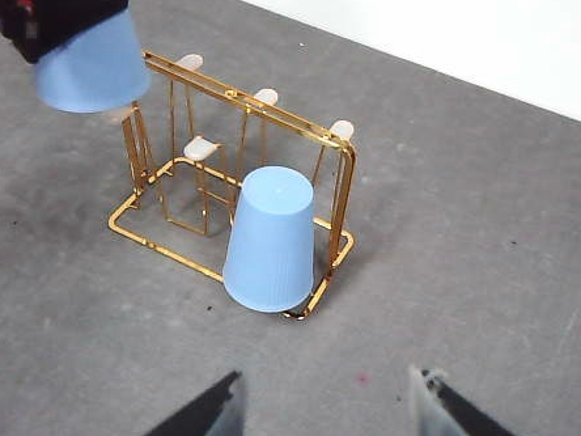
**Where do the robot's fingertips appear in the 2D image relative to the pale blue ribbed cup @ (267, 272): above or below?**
below

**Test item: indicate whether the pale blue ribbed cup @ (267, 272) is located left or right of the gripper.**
left

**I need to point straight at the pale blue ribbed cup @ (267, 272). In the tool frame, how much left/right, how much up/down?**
5.9 cm to the left / 10.3 cm down

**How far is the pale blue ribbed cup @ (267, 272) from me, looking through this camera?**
48.3 cm

